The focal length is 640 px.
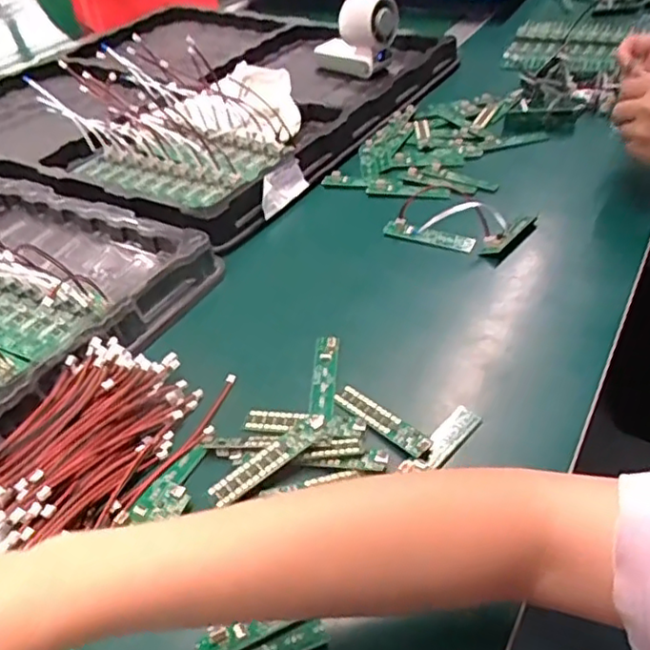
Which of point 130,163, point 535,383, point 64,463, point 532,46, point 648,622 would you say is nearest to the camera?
point 648,622

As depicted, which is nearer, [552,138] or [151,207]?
[151,207]

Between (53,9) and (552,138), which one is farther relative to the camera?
(53,9)

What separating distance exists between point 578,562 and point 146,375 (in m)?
0.30

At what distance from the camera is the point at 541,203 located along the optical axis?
0.65 meters

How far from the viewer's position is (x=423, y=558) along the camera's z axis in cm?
25.1

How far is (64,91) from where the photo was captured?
700 millimetres

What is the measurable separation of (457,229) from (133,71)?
425 millimetres

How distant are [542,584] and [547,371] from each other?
22.0 centimetres

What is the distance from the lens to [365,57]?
865 mm

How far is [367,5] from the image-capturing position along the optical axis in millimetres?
822

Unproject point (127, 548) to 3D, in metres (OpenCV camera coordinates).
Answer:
(-0.079, 0.089, 0.246)

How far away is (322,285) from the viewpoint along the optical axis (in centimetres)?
55.5

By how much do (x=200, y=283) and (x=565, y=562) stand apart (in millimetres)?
384

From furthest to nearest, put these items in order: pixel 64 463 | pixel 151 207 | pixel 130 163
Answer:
pixel 130 163
pixel 151 207
pixel 64 463

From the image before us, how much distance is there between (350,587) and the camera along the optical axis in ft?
0.83

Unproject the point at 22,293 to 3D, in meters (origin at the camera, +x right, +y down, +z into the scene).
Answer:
(-0.255, -0.026, 0.540)

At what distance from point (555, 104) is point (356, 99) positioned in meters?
0.23

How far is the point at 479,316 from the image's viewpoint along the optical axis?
0.51 m

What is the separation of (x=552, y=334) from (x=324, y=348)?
17.5 cm

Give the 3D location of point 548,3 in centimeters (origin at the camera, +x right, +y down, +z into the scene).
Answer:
(37.7, -54.0, 112.6)

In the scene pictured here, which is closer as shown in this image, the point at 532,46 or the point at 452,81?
the point at 452,81

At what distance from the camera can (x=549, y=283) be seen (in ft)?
1.78
